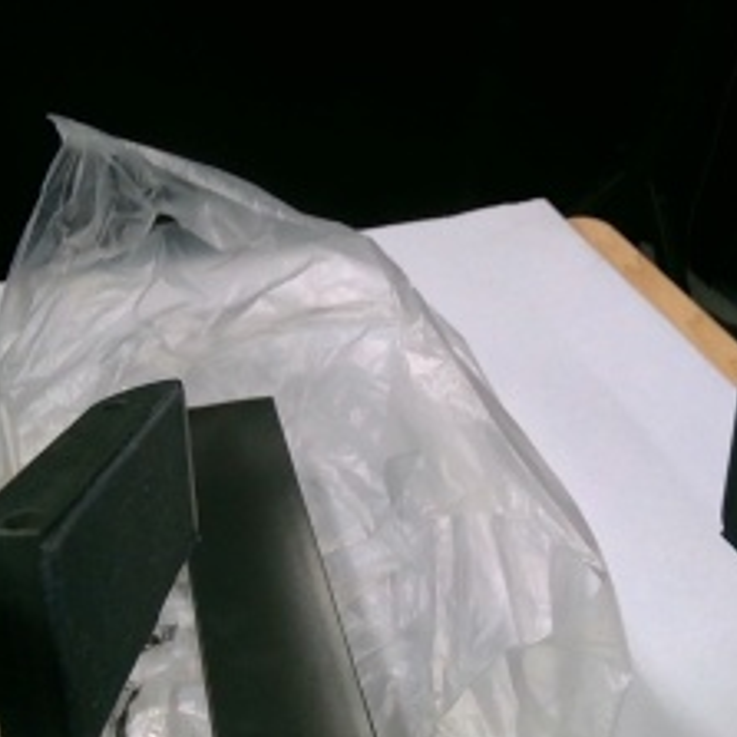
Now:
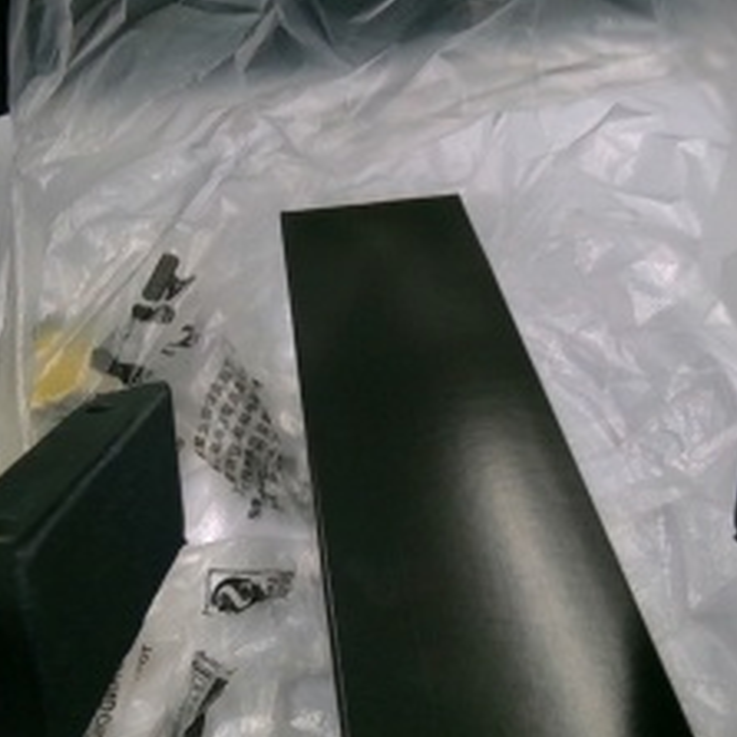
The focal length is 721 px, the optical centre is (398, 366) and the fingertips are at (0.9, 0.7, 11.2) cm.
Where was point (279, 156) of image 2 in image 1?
[158, 352]
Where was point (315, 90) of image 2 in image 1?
[182, 310]
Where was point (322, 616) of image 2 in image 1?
[195, 650]
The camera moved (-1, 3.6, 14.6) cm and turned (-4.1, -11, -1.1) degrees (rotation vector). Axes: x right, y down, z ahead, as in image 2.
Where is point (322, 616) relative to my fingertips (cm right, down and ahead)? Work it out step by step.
Match in image 1: (195, 650)
Lens distortion: small, but the point shifts too little to triangulate reliably
Depth by eye ≈ 16.6 cm
Right of the camera = (x − centre x) × depth / focal length = (322 − 398) × 16.6 / 721 = -1.7 cm
Down from the camera = (y − centre y) × depth / focal length = (616 − 366) × 16.6 / 721 = 5.8 cm
From the fingertips = (right, down, depth) − fingertips = (-1.7, 5.8, 16.6) − (0.9, 0.7, 11.2) = (-2.6, 5.1, 5.4) cm
Would closing now pinch that exact spot? no
